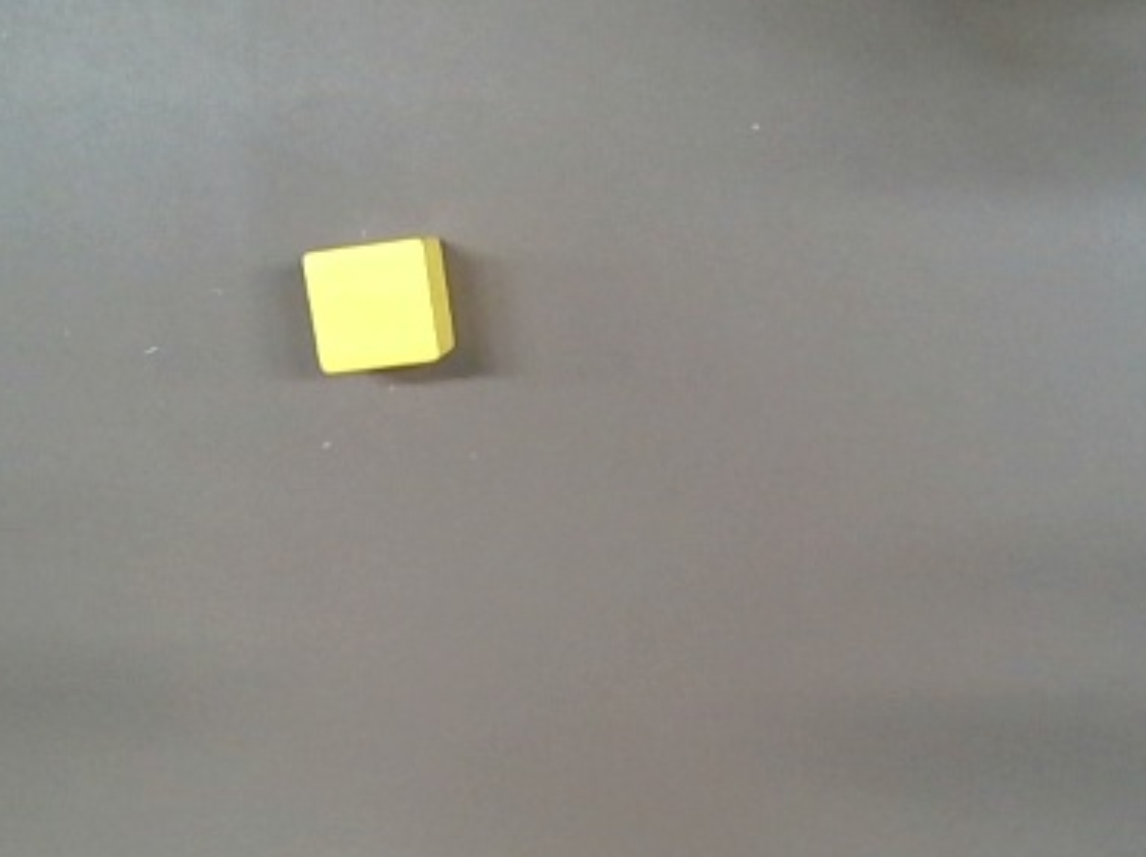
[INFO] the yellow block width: 6 centimeters.
